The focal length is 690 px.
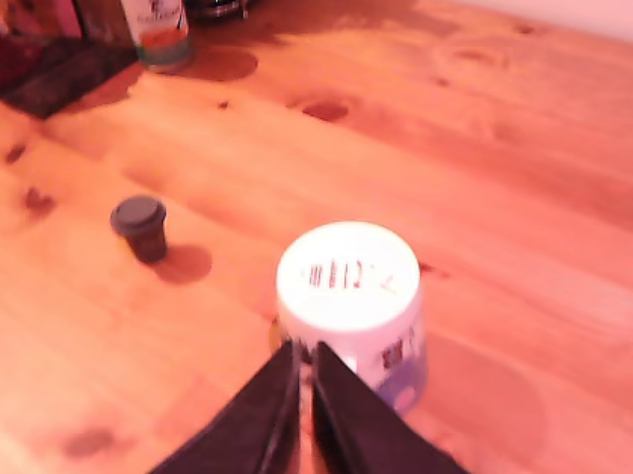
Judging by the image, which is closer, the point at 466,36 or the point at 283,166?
the point at 283,166

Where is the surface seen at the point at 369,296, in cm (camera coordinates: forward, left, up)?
(32.9, -2.5, -2.8)

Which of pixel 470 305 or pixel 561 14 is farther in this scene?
pixel 561 14

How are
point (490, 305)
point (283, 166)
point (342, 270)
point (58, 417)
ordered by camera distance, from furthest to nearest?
point (283, 166), point (490, 305), point (58, 417), point (342, 270)

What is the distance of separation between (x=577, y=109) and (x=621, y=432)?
28.0cm

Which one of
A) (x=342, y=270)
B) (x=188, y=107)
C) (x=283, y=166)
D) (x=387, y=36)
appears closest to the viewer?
(x=342, y=270)

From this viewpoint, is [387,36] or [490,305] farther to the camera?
[387,36]

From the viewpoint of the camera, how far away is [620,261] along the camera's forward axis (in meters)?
0.437

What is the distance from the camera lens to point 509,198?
485mm

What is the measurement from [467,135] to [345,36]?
189mm

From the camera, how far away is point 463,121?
1.806ft

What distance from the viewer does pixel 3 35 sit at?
67.3 cm

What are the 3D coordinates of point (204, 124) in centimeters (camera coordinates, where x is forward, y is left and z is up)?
(58.0, 9.5, 9.6)

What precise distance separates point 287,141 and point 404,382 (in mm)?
257

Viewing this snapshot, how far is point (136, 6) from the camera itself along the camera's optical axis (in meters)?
0.592

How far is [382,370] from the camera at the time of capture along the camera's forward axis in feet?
1.109

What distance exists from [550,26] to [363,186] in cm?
27.2

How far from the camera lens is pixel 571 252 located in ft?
1.462

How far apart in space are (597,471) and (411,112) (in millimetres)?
315

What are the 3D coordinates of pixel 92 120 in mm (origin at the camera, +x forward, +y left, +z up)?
(598, 197, 103)

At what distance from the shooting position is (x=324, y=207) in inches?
19.47

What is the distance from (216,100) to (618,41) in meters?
0.357

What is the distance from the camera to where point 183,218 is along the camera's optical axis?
49.9cm
